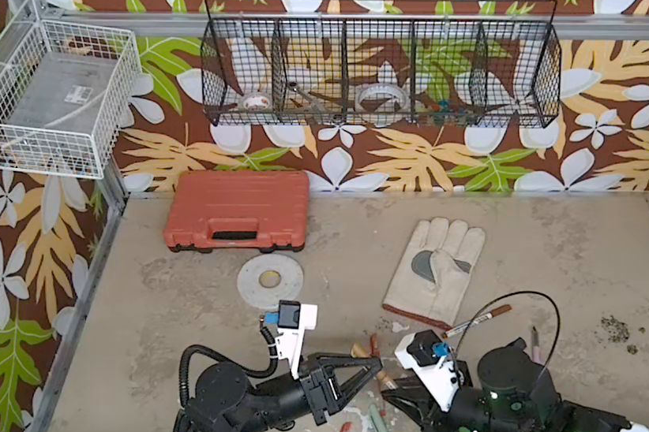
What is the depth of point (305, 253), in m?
1.134
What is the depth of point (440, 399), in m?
0.658
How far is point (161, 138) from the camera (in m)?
1.152
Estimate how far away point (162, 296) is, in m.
1.074
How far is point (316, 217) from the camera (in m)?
1.193
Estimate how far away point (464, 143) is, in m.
1.167
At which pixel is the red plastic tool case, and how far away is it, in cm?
(251, 210), 116.3 cm
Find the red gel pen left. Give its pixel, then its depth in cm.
(346, 430), 90.6 cm
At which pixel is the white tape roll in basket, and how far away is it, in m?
(381, 100), 1.103 m
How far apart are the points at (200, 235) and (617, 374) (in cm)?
77.7
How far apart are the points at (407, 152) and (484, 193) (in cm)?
21.8
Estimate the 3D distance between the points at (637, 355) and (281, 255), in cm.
66.4
